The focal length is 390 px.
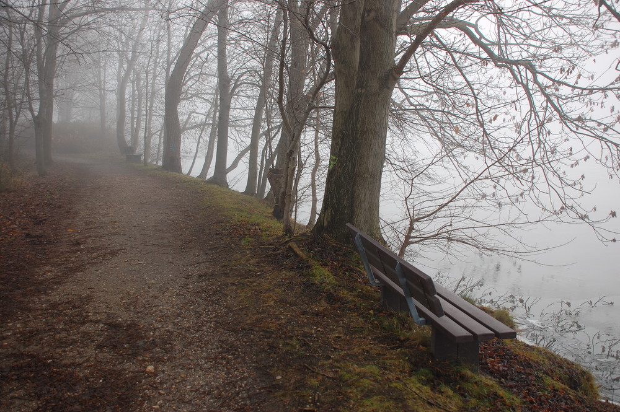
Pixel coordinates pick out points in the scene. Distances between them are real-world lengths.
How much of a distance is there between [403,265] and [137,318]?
2.57 m

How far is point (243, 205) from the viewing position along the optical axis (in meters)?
9.69

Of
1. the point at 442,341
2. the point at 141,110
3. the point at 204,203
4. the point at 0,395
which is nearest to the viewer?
the point at 0,395

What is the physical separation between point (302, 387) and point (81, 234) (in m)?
5.22

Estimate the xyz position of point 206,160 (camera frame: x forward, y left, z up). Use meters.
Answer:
(21.34, 5.58, 2.48)

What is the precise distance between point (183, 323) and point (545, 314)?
7884 mm

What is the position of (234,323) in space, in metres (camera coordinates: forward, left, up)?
(3.80, 0.73, -1.13)

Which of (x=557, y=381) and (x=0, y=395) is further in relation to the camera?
(x=557, y=381)

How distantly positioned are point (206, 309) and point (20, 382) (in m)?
1.66

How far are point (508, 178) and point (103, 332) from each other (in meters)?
5.96

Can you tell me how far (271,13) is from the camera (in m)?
5.97

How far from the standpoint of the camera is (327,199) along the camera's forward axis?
18.1 ft

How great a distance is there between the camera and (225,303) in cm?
423

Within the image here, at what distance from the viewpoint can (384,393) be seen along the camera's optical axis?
273 centimetres

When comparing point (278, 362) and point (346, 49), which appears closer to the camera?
point (278, 362)

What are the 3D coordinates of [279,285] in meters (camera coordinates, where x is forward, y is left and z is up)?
(4.70, 0.37, -0.95)

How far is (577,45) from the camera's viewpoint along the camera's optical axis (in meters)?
6.19

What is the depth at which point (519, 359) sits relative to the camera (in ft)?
12.4

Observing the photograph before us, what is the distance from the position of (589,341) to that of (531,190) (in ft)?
11.2

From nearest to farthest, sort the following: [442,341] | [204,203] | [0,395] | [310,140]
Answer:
[0,395] → [442,341] → [204,203] → [310,140]

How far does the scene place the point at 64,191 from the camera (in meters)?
10.2

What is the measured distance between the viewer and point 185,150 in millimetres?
30672

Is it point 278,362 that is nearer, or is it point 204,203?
point 278,362
